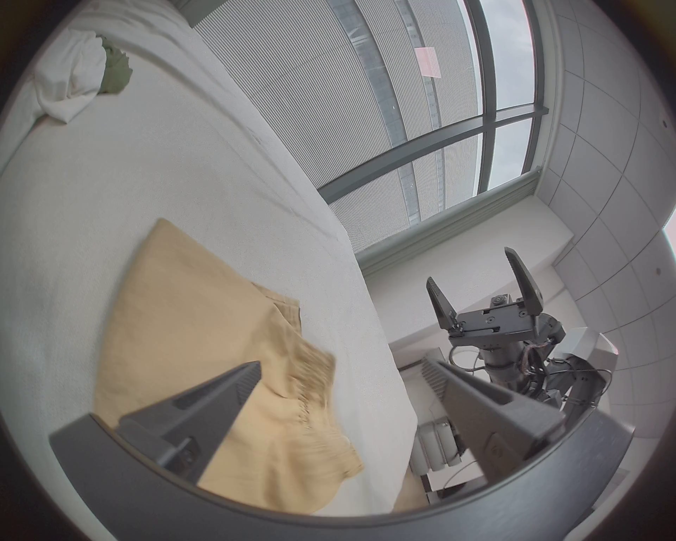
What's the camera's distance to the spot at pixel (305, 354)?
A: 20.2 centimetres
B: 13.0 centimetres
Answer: A
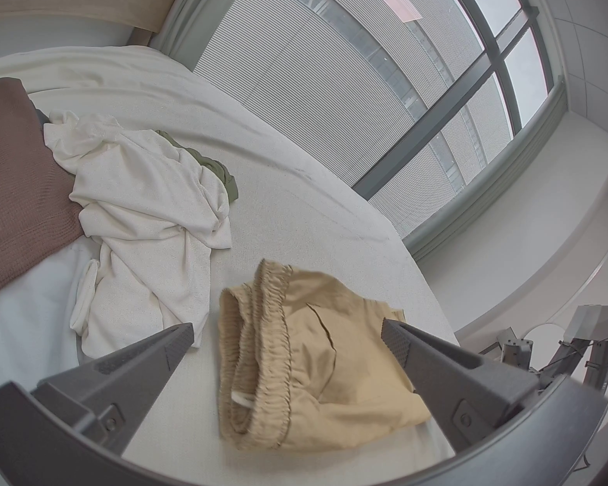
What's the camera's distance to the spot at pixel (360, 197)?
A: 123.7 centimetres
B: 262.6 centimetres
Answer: A
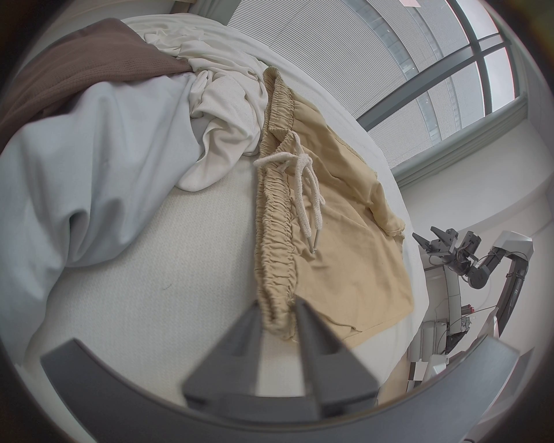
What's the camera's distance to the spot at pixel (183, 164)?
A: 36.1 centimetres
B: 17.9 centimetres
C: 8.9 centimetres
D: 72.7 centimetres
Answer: C
